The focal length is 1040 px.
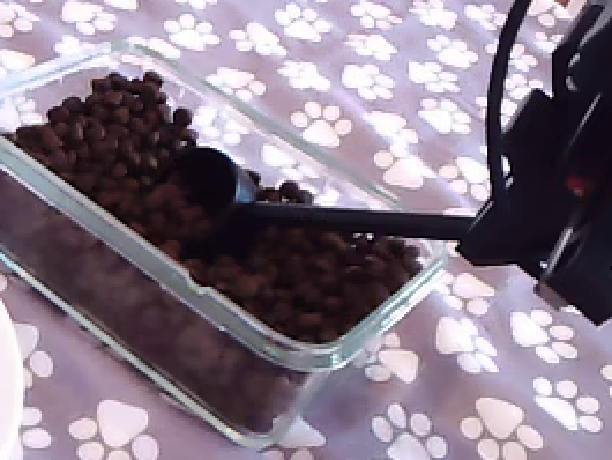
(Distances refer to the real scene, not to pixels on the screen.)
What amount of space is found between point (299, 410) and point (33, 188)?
12.9 cm

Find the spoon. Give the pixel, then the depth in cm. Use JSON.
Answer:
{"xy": [294, 211], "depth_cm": 43.2}

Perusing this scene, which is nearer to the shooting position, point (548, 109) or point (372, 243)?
point (548, 109)

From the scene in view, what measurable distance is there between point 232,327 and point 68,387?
0.082 meters

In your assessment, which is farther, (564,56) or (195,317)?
(195,317)

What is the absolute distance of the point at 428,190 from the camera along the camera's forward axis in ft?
1.845

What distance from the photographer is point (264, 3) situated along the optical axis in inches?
26.37

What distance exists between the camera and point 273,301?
0.403 meters

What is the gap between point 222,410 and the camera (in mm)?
387

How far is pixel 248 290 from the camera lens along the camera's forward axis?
397 mm

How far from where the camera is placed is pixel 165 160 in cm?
45.5

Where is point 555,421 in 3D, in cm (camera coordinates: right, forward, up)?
(10.5, 46.0, -8.2)

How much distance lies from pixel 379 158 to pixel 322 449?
0.689 feet

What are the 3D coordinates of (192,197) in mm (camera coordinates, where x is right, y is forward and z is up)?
(-48, 441, 14)

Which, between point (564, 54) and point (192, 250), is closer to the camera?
point (564, 54)

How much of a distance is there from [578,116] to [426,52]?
14.61 inches

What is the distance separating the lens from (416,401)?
1.465 ft

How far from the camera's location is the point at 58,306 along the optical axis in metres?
0.415
